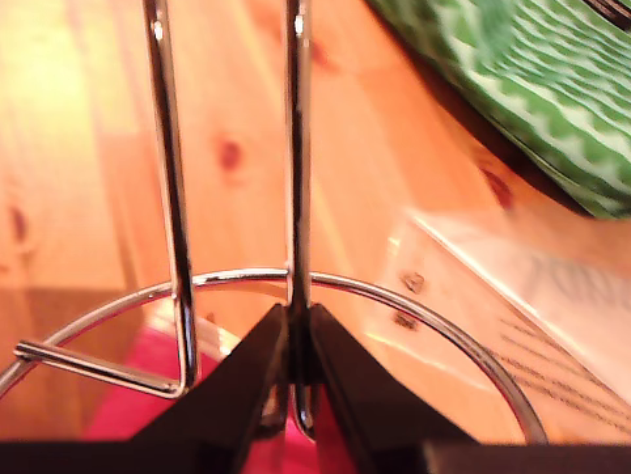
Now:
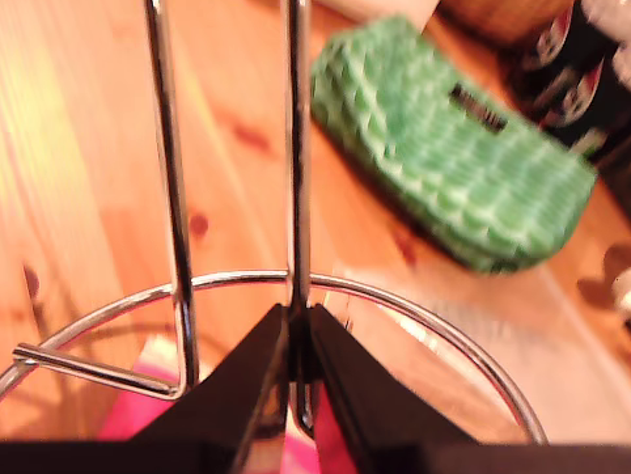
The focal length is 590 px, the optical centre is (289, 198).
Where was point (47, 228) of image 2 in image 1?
[40, 161]
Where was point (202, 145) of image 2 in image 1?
[238, 56]
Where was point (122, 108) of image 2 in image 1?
[139, 9]
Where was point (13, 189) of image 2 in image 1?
[0, 112]
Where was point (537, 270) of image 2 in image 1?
out of view
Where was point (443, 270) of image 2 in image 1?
[548, 214]
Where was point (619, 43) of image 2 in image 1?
out of view
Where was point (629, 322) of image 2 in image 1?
out of view
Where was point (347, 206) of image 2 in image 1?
[423, 131]
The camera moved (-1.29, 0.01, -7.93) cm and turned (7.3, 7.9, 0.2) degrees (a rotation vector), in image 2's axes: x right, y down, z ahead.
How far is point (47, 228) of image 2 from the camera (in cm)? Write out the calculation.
Match in image 1: (40, 161)
Lens distortion: small
Corrected for the turn = (40, 161) rotated by (-7.3, -7.9, -0.2) degrees = (-63, 238)
Shift in x = -63 - 47 = -110 px
Pixels from centre = -63 - 289 = -352 px
Depth = (focal length × move right - pixels from centre × move ahead) / shift = (590 × (-1.29) - (-352) × (-7.93)) / (-110) = (-761.1 - 2791.36) / (-110) = -3552.46 / (-110) = 32.3 cm
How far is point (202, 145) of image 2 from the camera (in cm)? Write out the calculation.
Match in image 1: (238, 56)
Lens distortion: small
Corrected for the turn = (238, 56) rotated by (-7.3, -7.9, -0.2) degrees = (156, 132)
Shift in x = 156 - 202 = -46 px
Pixels from centre = 156 - 289 = -133 px
Depth = (focal length × move right - pixels from centre × move ahead) / shift = (590 × (-1.29) - (-133) × (-7.93)) / (-46) = (-761.1 - 1054.69) / (-46) = -1815.79 / (-46) = 39.5 cm
